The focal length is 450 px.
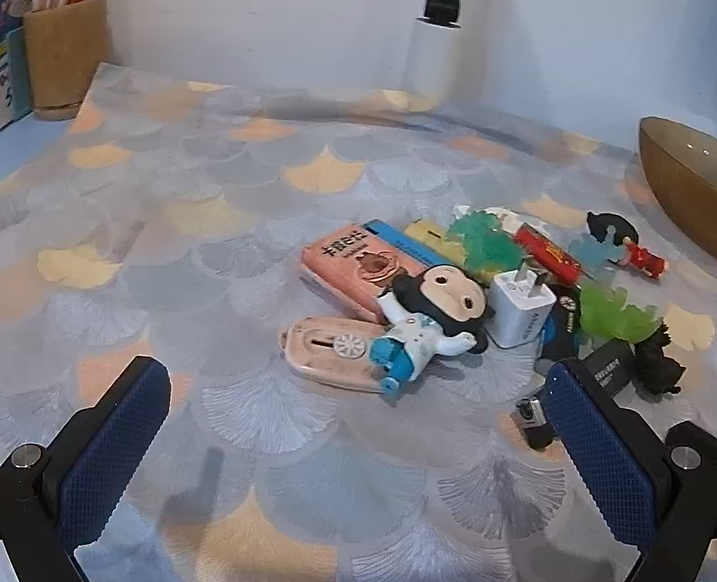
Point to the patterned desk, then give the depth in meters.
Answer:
(82, 270), 0.216 meters

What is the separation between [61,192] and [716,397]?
45.1 cm

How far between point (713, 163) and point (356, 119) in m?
0.435

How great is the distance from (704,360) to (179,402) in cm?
29.6

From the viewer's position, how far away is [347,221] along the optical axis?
0.931 ft

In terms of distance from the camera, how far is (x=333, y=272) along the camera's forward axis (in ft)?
0.728

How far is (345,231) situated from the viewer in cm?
24.6

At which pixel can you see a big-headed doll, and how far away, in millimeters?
(432, 321), 191 millimeters

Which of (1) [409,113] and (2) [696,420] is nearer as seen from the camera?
(2) [696,420]

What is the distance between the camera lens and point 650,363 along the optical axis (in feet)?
0.634

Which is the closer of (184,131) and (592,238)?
(592,238)

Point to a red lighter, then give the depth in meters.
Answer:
[549, 251], 0.245 meters

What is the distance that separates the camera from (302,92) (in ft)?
1.205

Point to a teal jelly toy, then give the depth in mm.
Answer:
(480, 241), 249 mm

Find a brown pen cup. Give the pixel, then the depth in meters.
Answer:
(64, 58), 0.328 meters

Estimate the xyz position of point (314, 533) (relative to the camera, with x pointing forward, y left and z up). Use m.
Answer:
(0.140, 0.015, -0.085)

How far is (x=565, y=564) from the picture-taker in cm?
13.5

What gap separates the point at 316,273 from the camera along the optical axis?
0.745ft

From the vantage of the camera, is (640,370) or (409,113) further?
(409,113)

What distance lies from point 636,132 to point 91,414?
0.605 metres

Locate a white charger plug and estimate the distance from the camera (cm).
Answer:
[524, 310], 20.2 cm

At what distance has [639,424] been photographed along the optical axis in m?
0.078

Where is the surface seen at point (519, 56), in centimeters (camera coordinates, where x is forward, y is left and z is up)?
(41.7, -17.8, 24.9)
